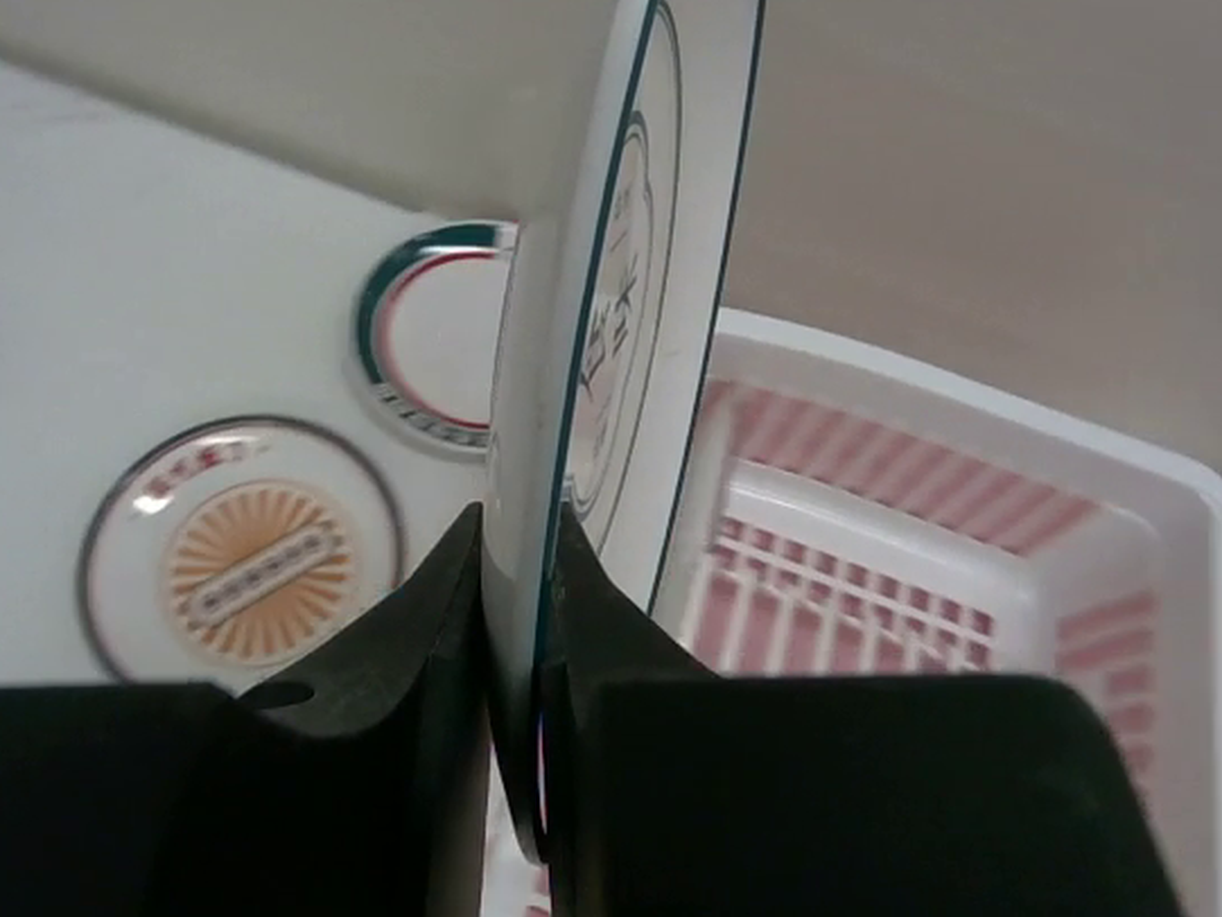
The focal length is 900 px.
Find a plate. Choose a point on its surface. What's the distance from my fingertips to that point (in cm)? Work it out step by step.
Where the fingertips would meet: pixel (522, 521), depth ≈ 14.9 cm
Plate: pixel (245, 540), depth ≈ 51.8 cm
Forward = object depth - fingertip depth = 51.8 - 14.9 = 36.9 cm
Right of the fingertips ≈ -17.4 cm
Down from the fingertips ≈ 5.9 cm
Straight-line distance = √(forward² + right² + down²) = √(36.9² + (-17.4)² + 5.9²) = 41.2 cm
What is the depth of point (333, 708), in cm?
6.9
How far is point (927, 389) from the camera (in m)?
0.443
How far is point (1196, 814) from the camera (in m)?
0.376
